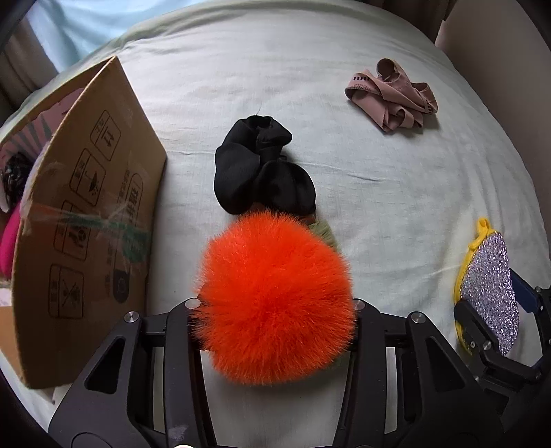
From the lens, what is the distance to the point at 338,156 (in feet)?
0.498

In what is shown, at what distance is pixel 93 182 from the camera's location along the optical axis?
72 millimetres

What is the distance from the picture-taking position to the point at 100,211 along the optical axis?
0.078 m

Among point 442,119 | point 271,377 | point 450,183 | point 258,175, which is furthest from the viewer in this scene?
point 442,119

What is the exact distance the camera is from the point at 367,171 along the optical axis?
0.148m

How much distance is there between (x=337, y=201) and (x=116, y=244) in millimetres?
140

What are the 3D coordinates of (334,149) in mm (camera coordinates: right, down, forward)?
(46, -50, 154)

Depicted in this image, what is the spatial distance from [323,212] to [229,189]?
2.46 inches

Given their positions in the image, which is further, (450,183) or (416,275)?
(450,183)

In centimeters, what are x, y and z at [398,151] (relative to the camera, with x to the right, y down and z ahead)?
(10.8, -5.4, 15.5)

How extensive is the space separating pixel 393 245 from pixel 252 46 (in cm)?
28.1

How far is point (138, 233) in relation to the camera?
0.115m

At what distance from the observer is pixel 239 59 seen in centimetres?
19.9

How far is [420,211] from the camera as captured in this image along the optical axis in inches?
5.38

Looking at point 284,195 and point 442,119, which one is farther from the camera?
point 442,119

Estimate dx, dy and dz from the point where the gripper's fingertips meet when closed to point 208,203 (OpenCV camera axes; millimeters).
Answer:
(-45, -42, 11)

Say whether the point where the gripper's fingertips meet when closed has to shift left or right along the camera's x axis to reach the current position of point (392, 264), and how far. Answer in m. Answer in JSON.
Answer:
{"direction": "right", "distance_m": 0.080}

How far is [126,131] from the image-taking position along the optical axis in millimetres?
96

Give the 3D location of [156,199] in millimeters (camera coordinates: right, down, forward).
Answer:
(-88, -11, 141)

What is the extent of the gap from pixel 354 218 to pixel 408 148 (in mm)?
93

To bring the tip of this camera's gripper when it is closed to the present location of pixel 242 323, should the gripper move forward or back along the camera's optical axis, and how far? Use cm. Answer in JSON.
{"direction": "back", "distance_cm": 7.4}

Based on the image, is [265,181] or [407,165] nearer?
[265,181]

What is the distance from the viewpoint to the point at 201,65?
197mm

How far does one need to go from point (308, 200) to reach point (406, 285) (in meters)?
0.091

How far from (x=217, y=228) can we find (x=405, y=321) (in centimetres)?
11.9

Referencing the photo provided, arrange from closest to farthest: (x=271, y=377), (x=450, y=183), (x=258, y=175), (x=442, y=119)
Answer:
(x=271, y=377)
(x=258, y=175)
(x=450, y=183)
(x=442, y=119)

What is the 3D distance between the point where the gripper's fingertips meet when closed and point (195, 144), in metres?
0.114
